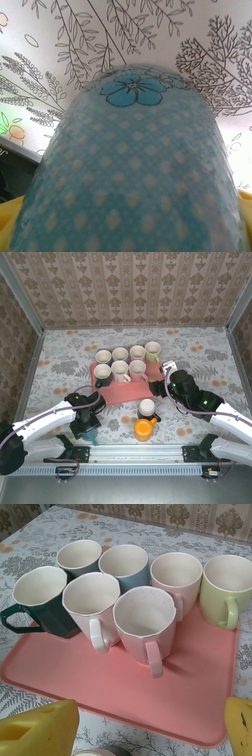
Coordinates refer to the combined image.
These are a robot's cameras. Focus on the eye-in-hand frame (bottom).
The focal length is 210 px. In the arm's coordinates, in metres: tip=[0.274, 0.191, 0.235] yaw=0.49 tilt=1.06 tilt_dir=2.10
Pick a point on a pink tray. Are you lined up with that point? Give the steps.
Pink tray: pixel (136, 693)
Spot straight below the gripper: (163, 752)
Gap right in the image ≈ -0.037 m
Gap up in the image ≈ 0.081 m
Image right, in the arm's axes = (cos(yaw), sin(yaw)) = (cos(0.49), sin(0.49)) = (0.882, 0.471)
Image up, in the arm's axes = (-sin(yaw), cos(yaw)) = (-0.471, 0.882)
Move = gap right × image right + gap up × image up = -0.037 × (0.882, 0.471) + 0.081 × (-0.471, 0.882) = (-0.071, 0.054) m
Target = tip + move = (0.274, 0.191) + (-0.071, 0.054) = (0.203, 0.245) m
Distance to move = √((-0.071)² + 0.054²) = 0.089 m
Lined up (within 0.02 m)? 0.089 ≥ 0.02, so no
